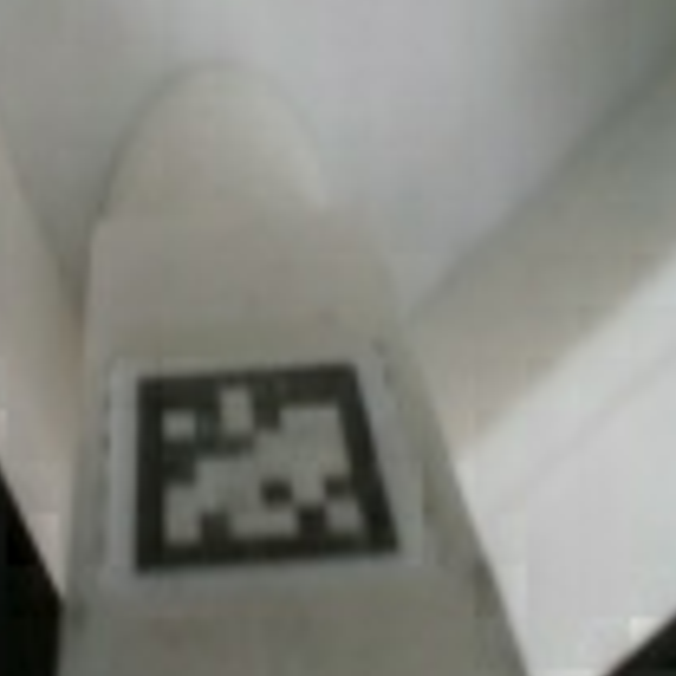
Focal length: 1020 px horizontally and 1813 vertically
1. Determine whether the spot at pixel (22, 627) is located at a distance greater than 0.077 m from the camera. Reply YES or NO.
YES
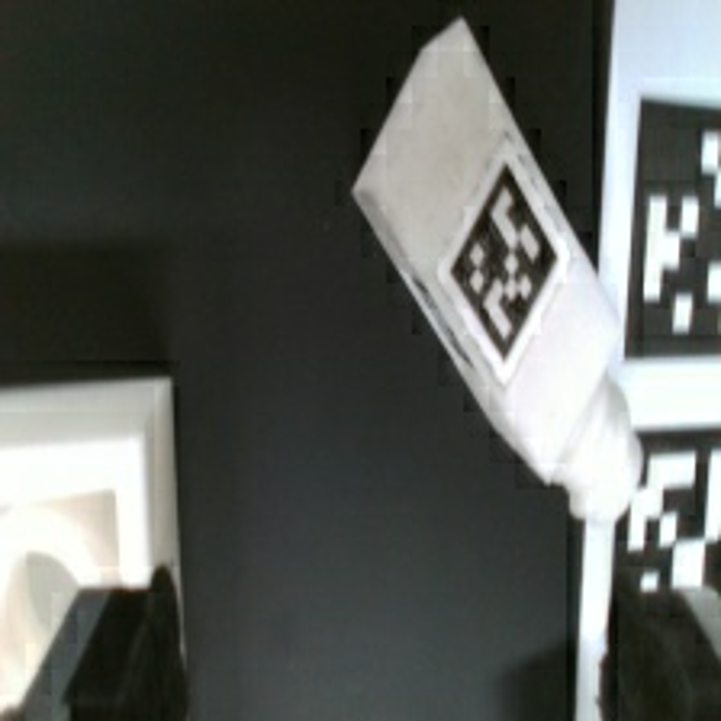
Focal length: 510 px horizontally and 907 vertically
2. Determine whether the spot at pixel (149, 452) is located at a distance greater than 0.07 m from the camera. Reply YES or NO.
YES
